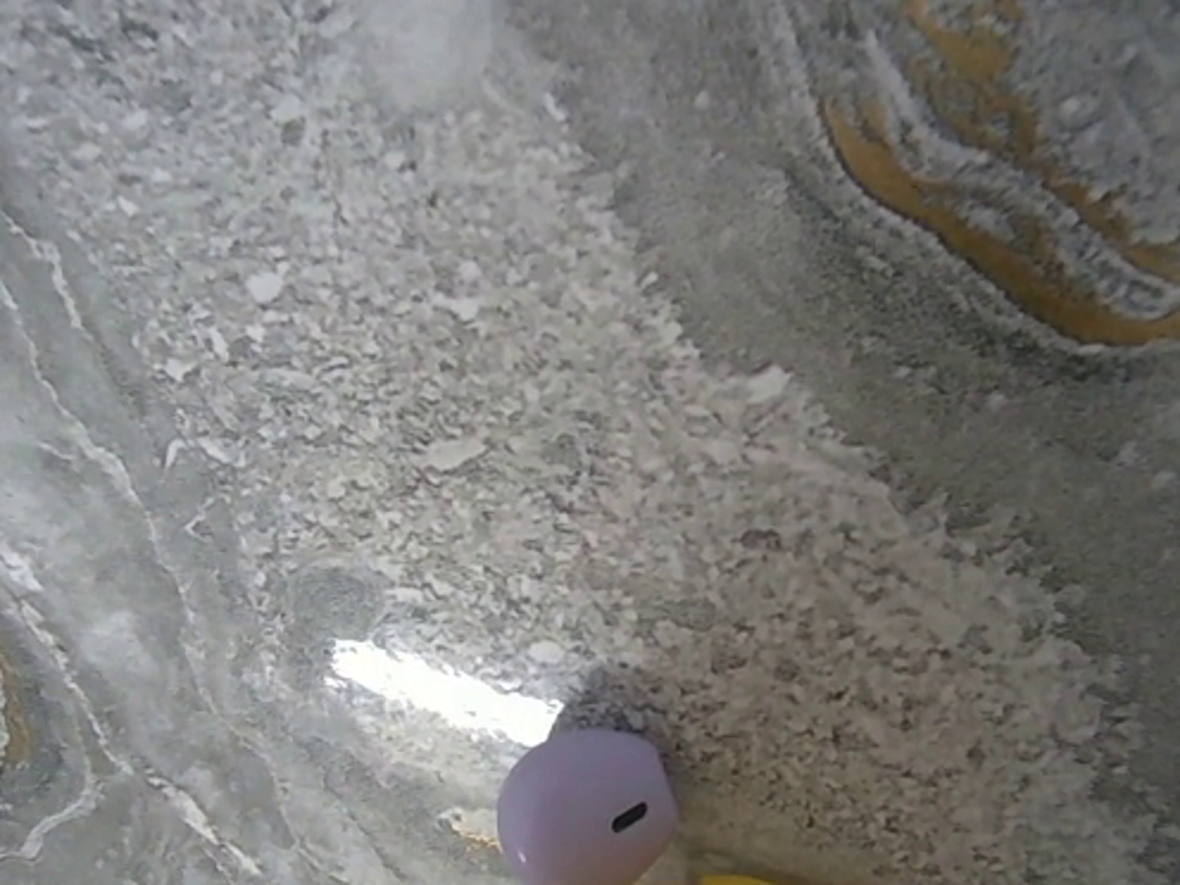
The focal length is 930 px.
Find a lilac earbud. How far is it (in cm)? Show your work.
Location: (588, 814)
Endpoints: (502, 849), (667, 781)
Size in pixels = sqrt((667 - 502)^2 + (849 - 781)^2) = 178 px
Real size ≈ 1.6 cm
Depth = focal length * real size / size in pixels = 930 * 1.6 / 178 = 8.4 cm
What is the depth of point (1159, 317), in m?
0.067
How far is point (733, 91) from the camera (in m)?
0.069
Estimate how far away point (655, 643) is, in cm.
8.6
